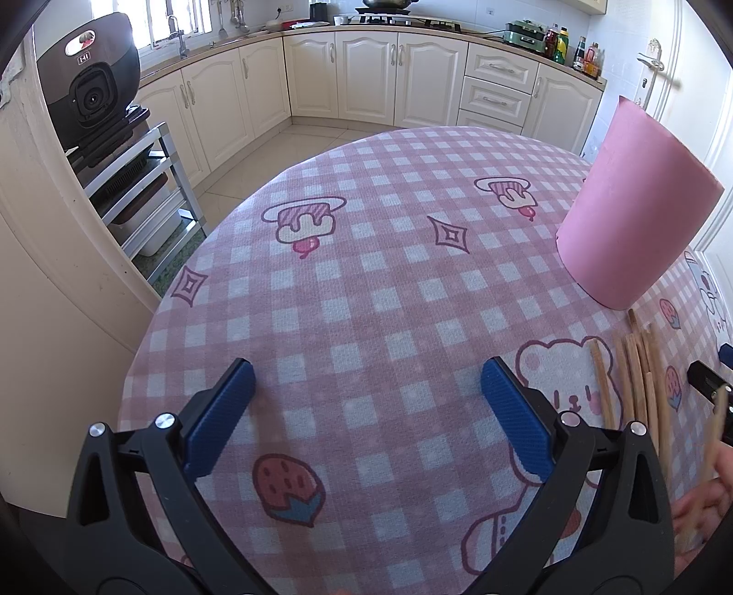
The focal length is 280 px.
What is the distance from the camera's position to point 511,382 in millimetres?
84

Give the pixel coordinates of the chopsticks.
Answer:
[635,371]

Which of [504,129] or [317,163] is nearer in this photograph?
[317,163]

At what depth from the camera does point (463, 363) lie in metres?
0.113

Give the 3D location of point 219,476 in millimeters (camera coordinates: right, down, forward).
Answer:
(-59, 77, 80)

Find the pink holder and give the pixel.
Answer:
(632, 206)

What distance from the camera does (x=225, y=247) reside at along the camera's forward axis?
0.499 ft

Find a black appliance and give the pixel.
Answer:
(92,83)

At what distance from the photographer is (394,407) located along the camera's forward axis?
0.336 feet

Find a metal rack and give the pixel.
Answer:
(130, 201)

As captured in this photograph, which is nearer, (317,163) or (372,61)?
(317,163)

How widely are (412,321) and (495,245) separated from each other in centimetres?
7.4

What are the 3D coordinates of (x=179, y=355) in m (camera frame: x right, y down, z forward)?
(-0.091, 0.035, 0.111)

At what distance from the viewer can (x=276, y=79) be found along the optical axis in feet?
4.798

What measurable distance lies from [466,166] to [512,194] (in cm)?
4.5

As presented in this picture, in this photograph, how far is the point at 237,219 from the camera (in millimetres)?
167

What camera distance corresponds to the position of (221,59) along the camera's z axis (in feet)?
3.260

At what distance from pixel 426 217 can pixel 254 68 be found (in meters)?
1.799

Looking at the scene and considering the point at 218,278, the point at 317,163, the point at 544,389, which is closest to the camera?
the point at 544,389

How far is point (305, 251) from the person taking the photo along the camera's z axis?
15.0 centimetres

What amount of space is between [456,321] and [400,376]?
3.7 cm
